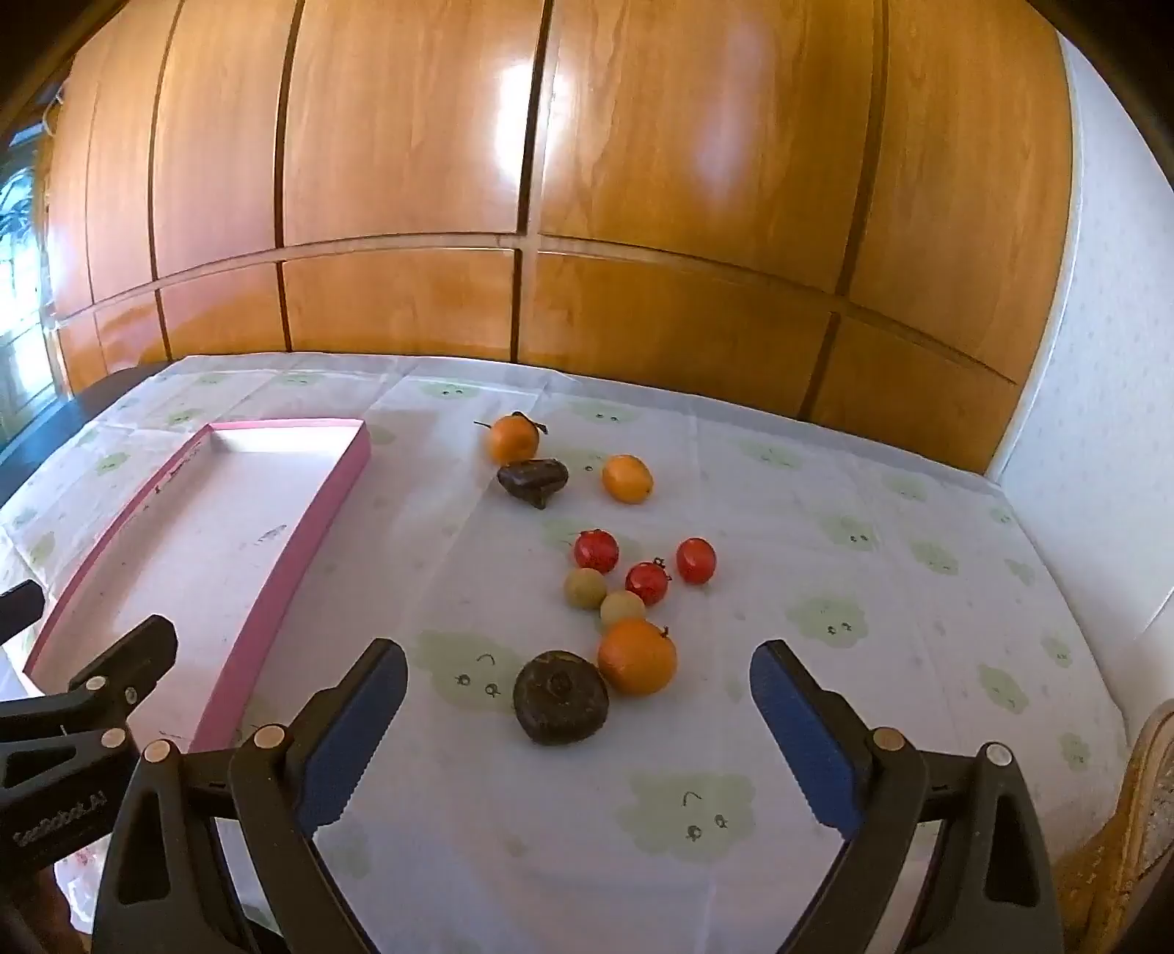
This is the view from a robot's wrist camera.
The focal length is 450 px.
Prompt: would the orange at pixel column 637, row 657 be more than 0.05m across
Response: No.

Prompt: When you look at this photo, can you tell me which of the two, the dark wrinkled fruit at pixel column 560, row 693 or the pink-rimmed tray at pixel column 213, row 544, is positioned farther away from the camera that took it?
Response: pink-rimmed tray

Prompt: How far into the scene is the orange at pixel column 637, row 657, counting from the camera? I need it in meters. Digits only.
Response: 0.196

